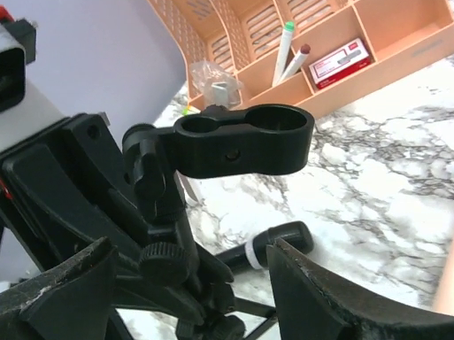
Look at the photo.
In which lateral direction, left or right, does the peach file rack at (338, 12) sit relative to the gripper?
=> right
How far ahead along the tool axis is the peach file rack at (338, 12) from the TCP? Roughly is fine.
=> ~36 centimetres
